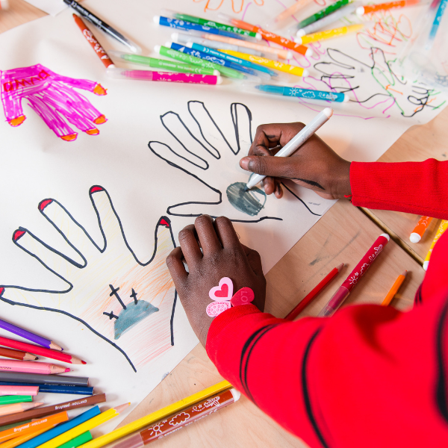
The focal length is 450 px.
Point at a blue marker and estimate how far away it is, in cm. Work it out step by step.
Location: (210, 58)
Edge pixels: (167, 43), (257, 74)
Span in pixels = sqrt((257 - 167)^2 + (74 - 43)^2) = 95 px
Real span: about 11.7 cm
Depth = focal length * real span / span in pixels = 450 * 11.7 / 95 = 55.4 cm
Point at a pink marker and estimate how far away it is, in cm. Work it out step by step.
Location: (164, 76)
Edge pixels: (106, 72), (221, 81)
Span in pixels = sqrt((221 - 106)^2 + (81 - 72)^2) = 115 px
Real span: about 13.8 cm
Depth = focal length * real span / span in pixels = 450 * 13.8 / 115 = 54.0 cm
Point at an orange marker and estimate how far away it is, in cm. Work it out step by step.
Location: (269, 36)
Edge pixels: (218, 14), (312, 54)
Span in pixels = sqrt((312 - 218)^2 + (54 - 14)^2) = 102 px
Real span: about 13.4 cm
Depth = focal length * real span / span in pixels = 450 * 13.4 / 102 = 59.1 cm
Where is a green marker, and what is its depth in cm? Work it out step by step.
Location: (163, 63)
Edge pixels: (108, 51), (219, 74)
Span in pixels = sqrt((219 - 108)^2 + (74 - 51)^2) = 113 px
Real span: about 13.8 cm
Depth = focal length * real span / span in pixels = 450 * 13.8 / 113 = 55.0 cm
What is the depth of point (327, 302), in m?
0.47
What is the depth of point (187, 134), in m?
0.53
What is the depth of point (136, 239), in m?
0.47
